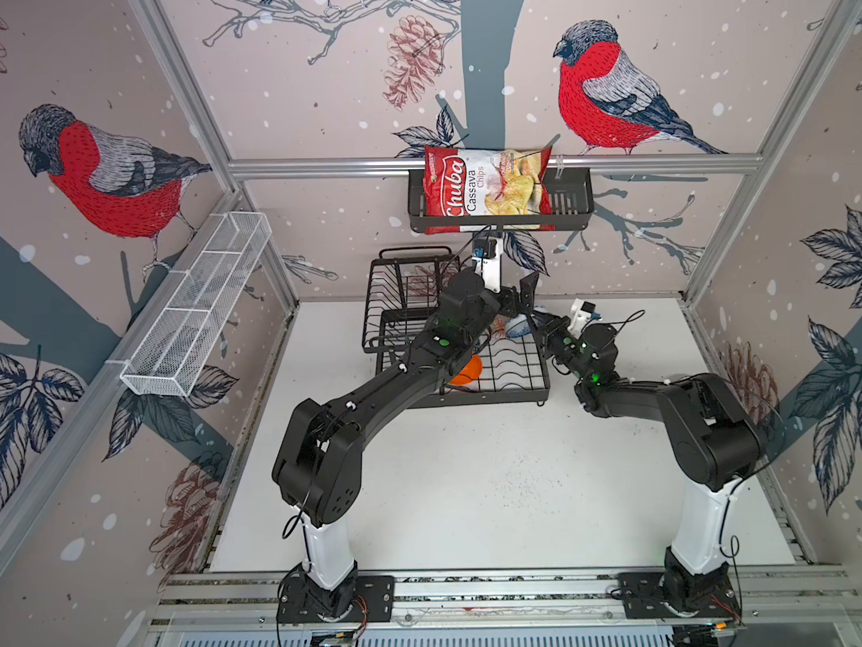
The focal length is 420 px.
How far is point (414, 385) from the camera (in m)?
0.586
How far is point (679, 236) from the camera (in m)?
1.139
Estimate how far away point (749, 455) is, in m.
0.534
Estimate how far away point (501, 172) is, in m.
0.885
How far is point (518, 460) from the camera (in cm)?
92.0
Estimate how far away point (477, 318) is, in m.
0.664
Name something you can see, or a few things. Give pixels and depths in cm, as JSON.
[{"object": "red cassava chips bag", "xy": [458, 181], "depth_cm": 90.5}]
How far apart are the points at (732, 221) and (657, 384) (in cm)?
69.0
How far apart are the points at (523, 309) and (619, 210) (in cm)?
52.4
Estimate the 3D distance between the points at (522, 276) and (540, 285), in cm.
6.6
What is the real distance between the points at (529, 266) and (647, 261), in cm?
33.8
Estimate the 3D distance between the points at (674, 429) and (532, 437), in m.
0.431
